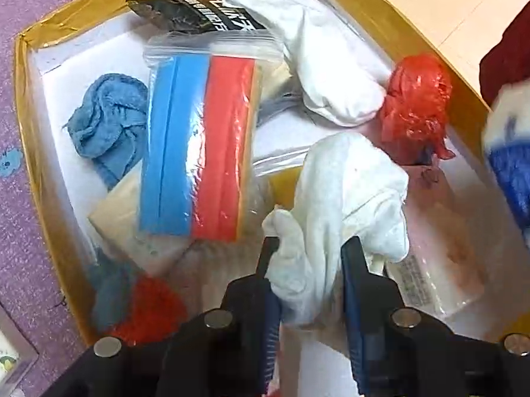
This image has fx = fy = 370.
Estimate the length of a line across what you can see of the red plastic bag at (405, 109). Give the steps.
True span: about 3.8 cm
Opposite edges: (380, 110), (446, 108)
Apparent span = sqrt((446 - 380)^2 + (110 - 108)^2) = 66 px
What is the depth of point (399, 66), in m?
0.21
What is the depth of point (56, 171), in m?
0.17
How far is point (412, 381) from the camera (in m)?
0.06
